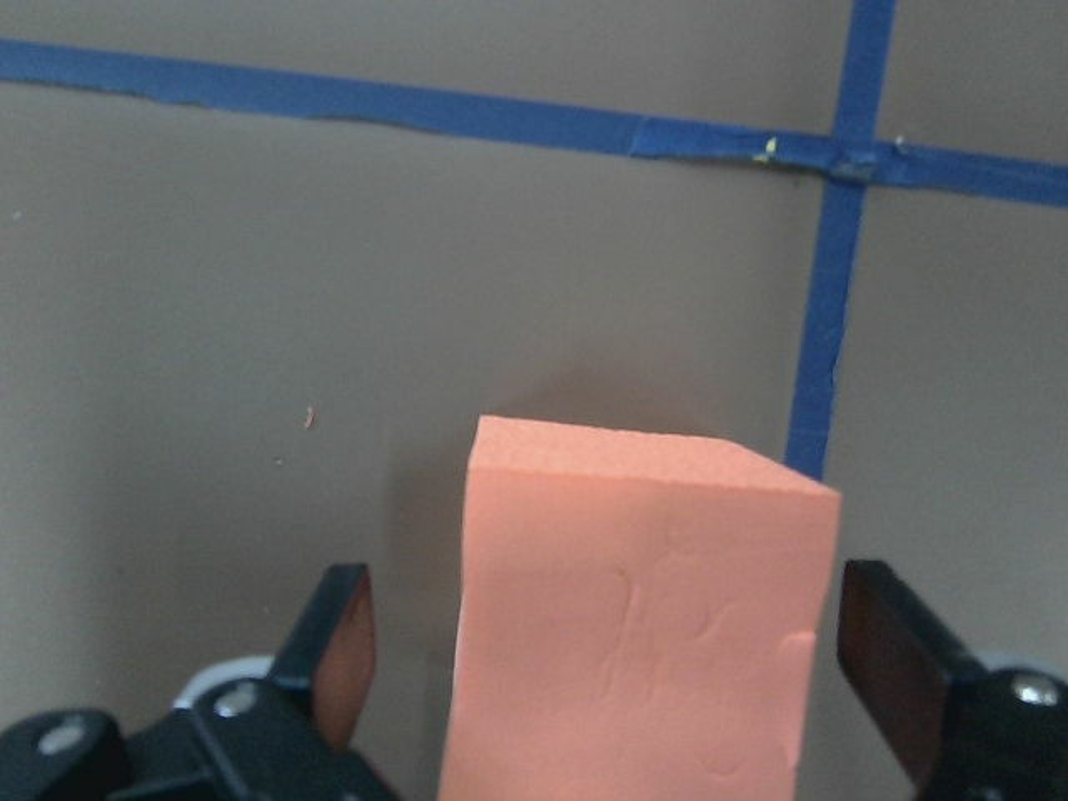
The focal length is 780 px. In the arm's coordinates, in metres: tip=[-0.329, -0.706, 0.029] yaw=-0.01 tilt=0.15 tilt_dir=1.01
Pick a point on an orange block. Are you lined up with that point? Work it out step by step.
Orange block: pixel (646, 571)
Where the gripper would land: (603, 587)
Error right in the picture ~ 0.002 m
Error up in the picture ~ 0.014 m
Picture right, in the arm's axes = (cos(yaw), sin(yaw)) = (cos(-0.01), sin(-0.01)) = (1.000, -0.010)
Picture up, in the arm's axes = (-sin(yaw), cos(yaw)) = (0.010, 1.000)
Move = error right * picture right + error up * picture up = 0.002 * (1.000, -0.010) + 0.014 * (0.010, 1.000) = (0.002, 0.014) m
Goal = tip + move = (-0.329, -0.706) + (0.002, 0.014) = (-0.327, -0.692) m
Distance to move = sqrt(0.002**2 + 0.014**2) = 0.014 m
Lined up (within 0.02 m)? 0.014 < 0.02, so yes
